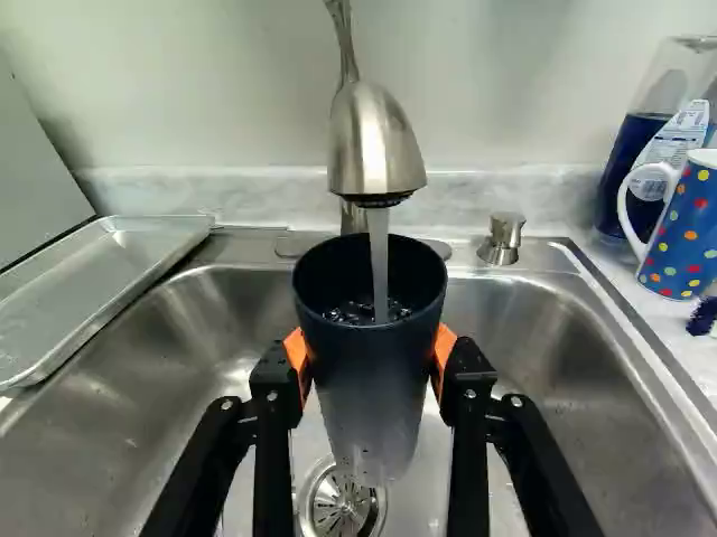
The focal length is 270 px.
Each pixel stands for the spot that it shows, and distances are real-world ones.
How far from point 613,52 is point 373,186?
42.8 cm

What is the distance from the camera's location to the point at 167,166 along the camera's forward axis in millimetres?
466

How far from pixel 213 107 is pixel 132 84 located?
0.415ft

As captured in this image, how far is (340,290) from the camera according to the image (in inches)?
6.16

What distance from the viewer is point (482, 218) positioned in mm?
424

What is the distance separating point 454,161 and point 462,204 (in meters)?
0.066

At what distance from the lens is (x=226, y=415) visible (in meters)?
0.115

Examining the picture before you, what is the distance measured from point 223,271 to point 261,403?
0.321 metres

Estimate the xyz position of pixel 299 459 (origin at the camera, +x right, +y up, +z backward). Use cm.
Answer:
(-9.4, -24.7, -36.7)

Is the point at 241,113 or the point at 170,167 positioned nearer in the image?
the point at 241,113

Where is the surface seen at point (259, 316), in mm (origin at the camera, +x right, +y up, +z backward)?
(-173, -58, -428)

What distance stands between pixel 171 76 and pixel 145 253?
0.266m

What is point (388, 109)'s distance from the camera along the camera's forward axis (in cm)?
12.3

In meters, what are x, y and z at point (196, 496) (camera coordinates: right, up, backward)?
(-0.057, -0.072, -0.087)

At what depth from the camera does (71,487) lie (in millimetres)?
247

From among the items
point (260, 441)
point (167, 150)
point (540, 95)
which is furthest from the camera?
point (167, 150)

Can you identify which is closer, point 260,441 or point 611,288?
point 260,441

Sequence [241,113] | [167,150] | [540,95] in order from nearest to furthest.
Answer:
[540,95] → [241,113] → [167,150]

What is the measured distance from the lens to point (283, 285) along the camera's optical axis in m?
0.390

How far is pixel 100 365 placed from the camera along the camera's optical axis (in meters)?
0.305

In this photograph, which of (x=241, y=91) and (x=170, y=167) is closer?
(x=241, y=91)

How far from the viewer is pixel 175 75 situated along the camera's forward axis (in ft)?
1.248

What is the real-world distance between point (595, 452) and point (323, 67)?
1.785ft
